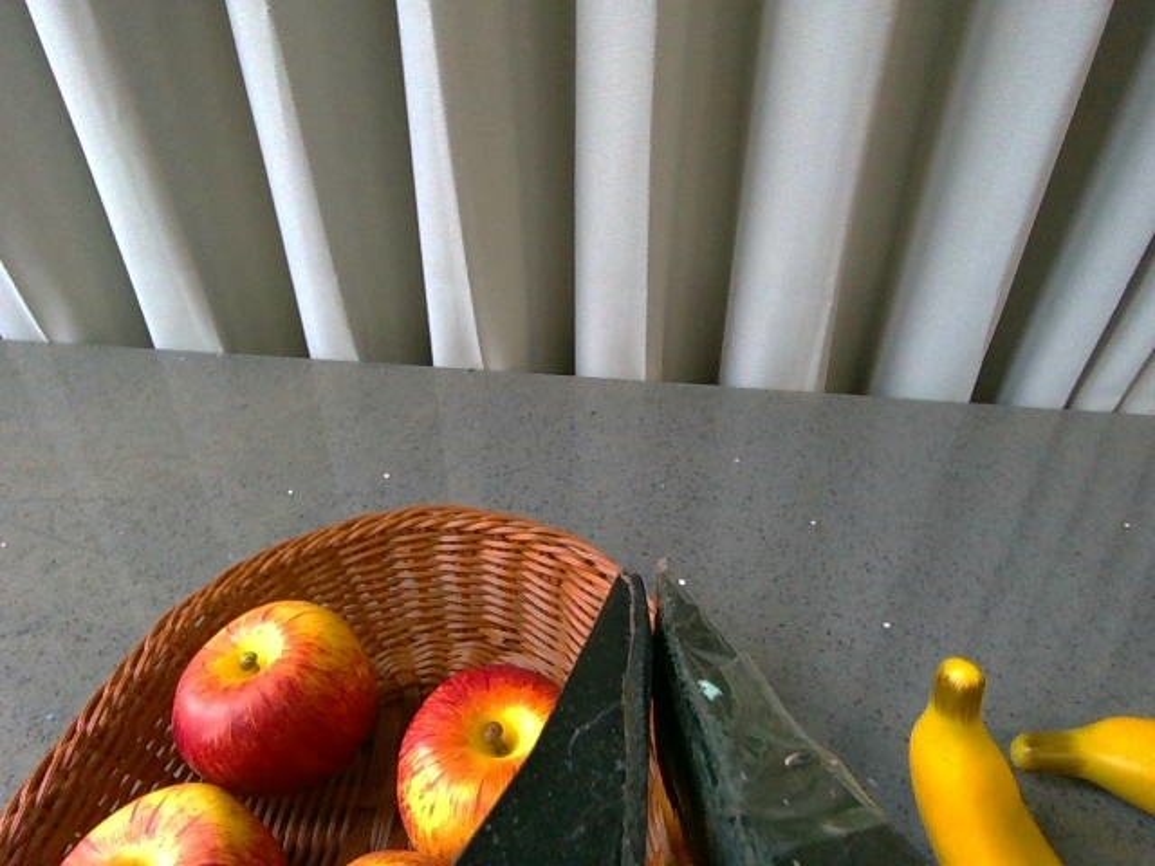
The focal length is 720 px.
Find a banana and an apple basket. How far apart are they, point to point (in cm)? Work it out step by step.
Banana: pixel (971, 810), depth ≈ 26.7 cm
Apple basket: pixel (446, 590), depth ≈ 36.9 cm
Offset across the image ≈ 22.3 cm
Depth offset = 36.9 − 26.7 = 10.2 cm
Straight-line distance = √(offset across the image² + depth offset²) = √(22.3² + 10.2²) = 24.5 cm
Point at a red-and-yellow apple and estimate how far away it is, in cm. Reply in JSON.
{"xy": [466, 740], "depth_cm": 24.4}
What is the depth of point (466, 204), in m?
0.529
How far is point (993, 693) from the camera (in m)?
0.369
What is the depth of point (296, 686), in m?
0.267
